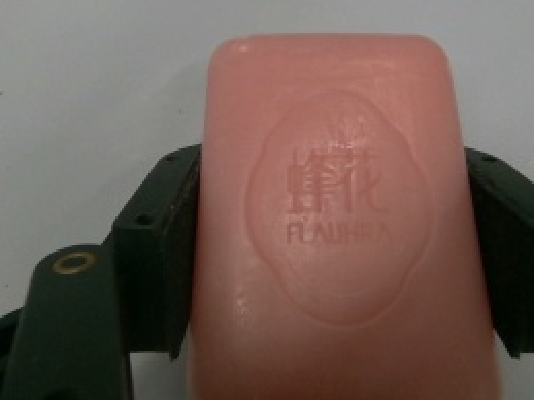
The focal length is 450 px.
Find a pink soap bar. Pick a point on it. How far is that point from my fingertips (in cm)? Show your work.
Where the fingertips would meet: pixel (316, 182), depth ≈ 11.4 cm
Pink soap bar: pixel (341, 314), depth ≈ 7.2 cm
Forward = object depth - fingertip depth = 7.2 - 11.4 = -4.2 cm
Right of the fingertips ≈ 0.1 cm
Down from the fingertips ≈ 1.9 cm
Distance = √(forward² + right² + down²) = √((-4.2)² + 0.1² + 1.9²) = 4.6 cm
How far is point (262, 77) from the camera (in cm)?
8.6
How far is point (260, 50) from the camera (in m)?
0.089
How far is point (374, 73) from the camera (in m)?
0.086
